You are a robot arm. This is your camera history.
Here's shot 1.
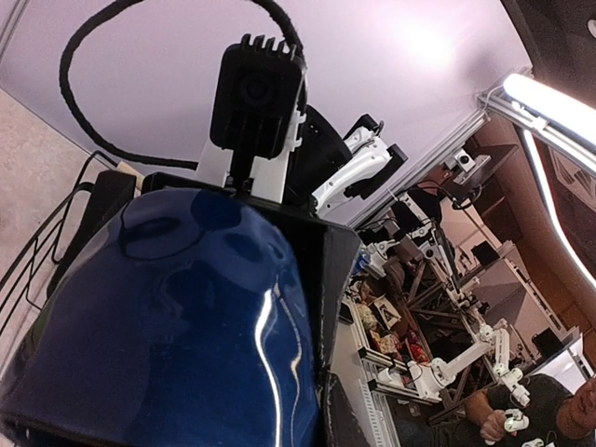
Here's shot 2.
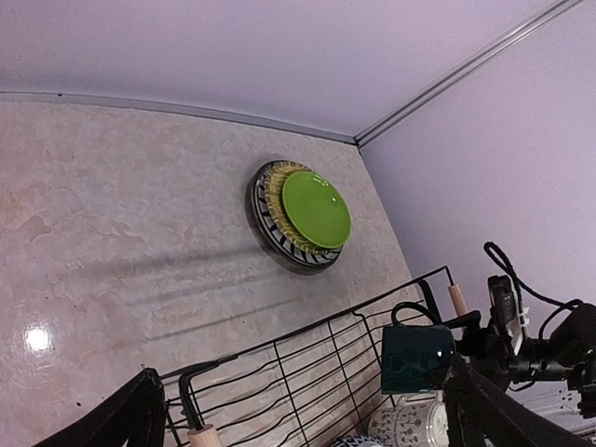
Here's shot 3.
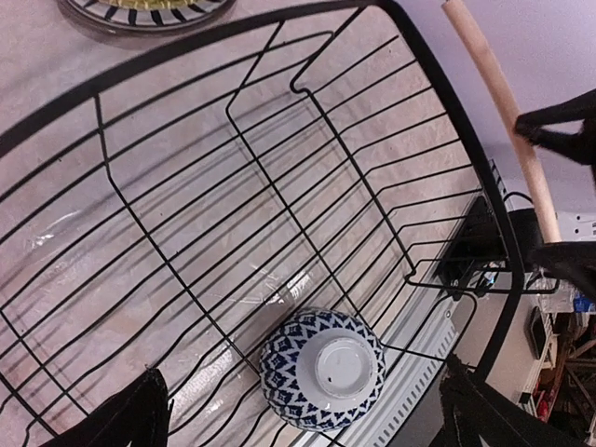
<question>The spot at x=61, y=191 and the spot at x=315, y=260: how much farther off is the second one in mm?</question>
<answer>approx. 118 mm</answer>
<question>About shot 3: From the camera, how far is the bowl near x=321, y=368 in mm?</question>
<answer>approx. 230 mm</answer>
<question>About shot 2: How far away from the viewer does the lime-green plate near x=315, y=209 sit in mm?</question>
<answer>approx. 569 mm</answer>
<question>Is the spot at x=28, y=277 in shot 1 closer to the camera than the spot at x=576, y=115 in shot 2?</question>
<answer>yes</answer>
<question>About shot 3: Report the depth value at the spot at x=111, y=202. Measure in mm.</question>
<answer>approx. 239 mm</answer>
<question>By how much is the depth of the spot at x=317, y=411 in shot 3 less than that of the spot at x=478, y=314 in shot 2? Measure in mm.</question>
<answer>128 mm</answer>
